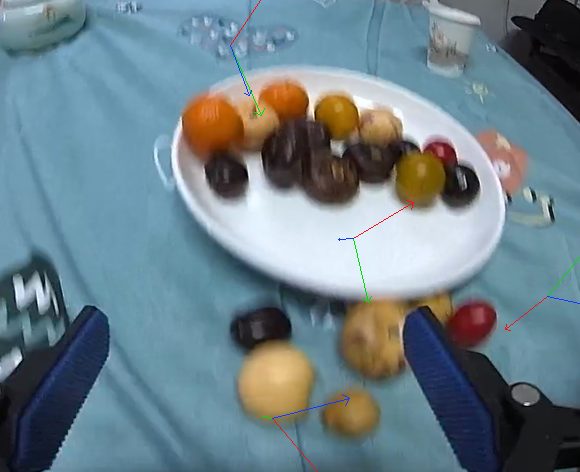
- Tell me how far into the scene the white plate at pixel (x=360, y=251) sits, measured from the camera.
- Roughly 27.1 centimeters.
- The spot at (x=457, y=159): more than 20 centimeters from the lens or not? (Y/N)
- Y
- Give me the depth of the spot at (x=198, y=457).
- It's roughly 17.5 centimeters from the lens.
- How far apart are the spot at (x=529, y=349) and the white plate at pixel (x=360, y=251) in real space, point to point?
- I get 13.8 centimeters.
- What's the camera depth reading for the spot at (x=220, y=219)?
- The depth is 26.1 centimeters.
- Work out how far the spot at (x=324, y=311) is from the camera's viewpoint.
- Close to 24.5 centimeters.
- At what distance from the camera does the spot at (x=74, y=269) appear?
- Its depth is about 23.1 centimeters.
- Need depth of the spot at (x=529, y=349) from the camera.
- Estimated at 23.5 centimeters.
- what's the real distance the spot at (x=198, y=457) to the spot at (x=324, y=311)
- I'd say 11.3 centimeters.
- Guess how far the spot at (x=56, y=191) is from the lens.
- 27.3 centimeters or so.
